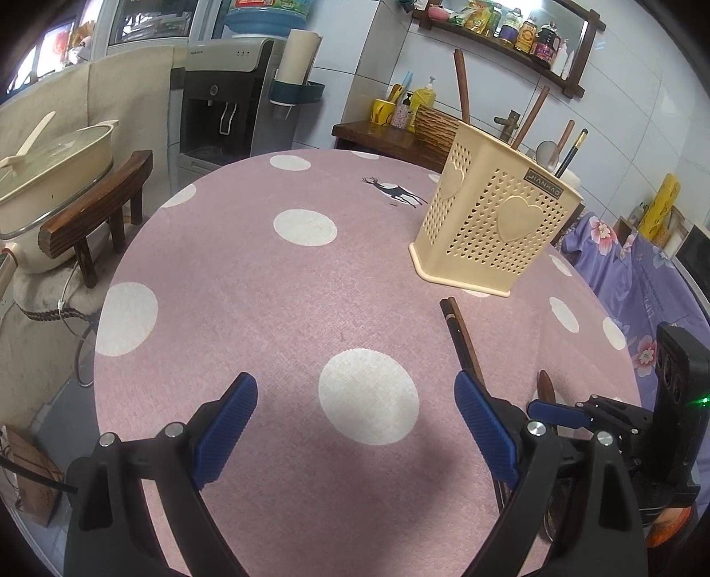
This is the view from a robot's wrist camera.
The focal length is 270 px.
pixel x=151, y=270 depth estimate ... 18.6 centimeters.
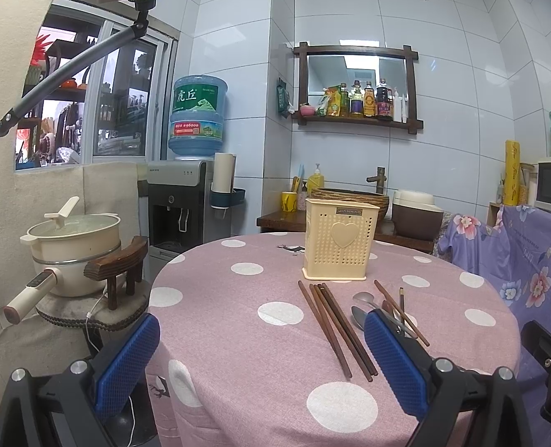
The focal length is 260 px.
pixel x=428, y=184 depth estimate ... 127.1 centimeters.
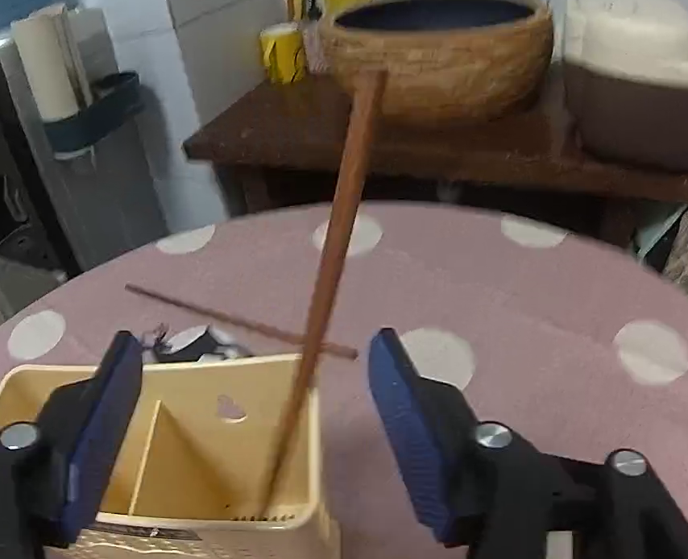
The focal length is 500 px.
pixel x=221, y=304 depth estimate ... 45.2 centimeters.
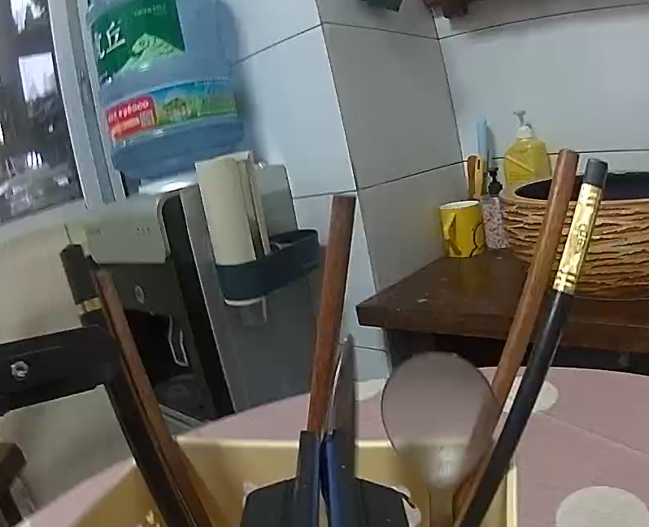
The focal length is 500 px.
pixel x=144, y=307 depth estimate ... 88.9 centimeters.
